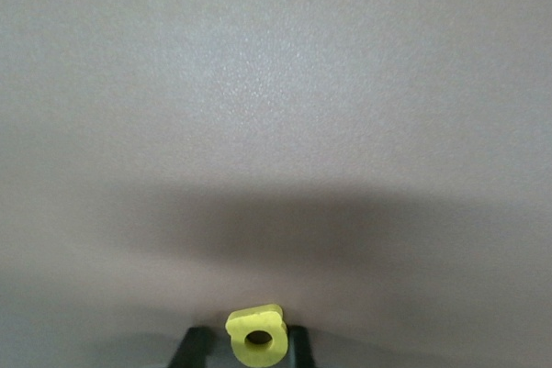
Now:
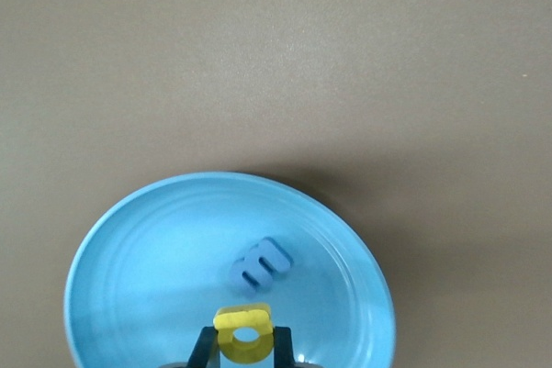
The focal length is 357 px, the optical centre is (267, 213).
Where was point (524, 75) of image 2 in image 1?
out of view
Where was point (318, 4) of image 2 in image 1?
out of view
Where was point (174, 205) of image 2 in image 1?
out of view
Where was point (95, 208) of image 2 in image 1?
out of view
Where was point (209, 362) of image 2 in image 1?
on the gripper
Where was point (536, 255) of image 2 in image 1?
[10, 233]
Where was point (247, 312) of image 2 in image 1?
moved
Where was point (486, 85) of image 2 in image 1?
out of view
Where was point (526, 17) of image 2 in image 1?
out of view
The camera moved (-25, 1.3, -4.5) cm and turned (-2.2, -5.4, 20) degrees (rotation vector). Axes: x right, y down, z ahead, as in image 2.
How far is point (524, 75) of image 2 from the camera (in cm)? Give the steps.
Same point in image 1: out of view, so can't triangulate
Depth ≈ 18.7 cm
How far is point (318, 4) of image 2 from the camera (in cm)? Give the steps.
Same point in image 1: out of view, so can't triangulate
Depth ≈ 18.6 cm
